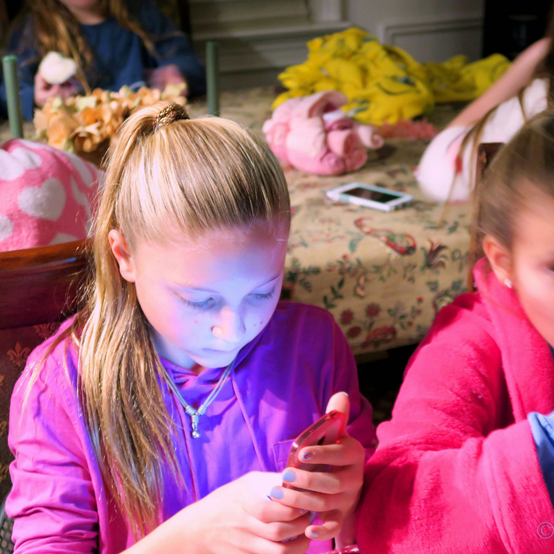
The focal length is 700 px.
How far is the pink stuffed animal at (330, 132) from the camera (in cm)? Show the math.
Endpoints: (287, 100), (351, 171)
True span ≈ 25.6 cm
Span in the image = √((351 - 287)² + (171 - 100)²) = 96 px
Distance from the camera = focal length · true span / span in the image = 700 · 25.6 / 96 = 186.7 cm
